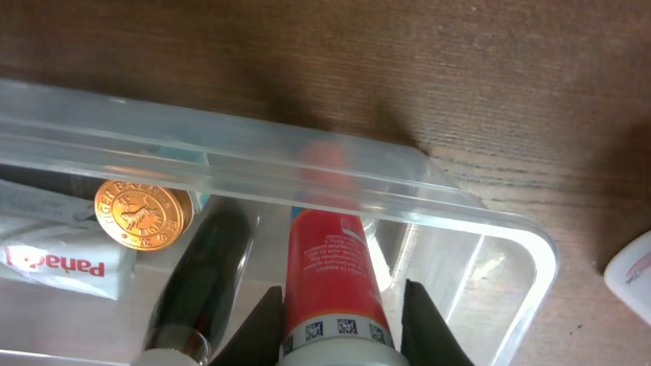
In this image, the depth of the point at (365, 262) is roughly 9.5 centimetres.
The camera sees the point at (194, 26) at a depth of 16.8 centimetres.
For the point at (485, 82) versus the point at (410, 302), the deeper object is the point at (485, 82).
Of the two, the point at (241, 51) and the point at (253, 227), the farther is the point at (253, 227).
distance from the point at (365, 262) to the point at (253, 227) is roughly 13.4 centimetres
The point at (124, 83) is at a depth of 17.9 centimetres.
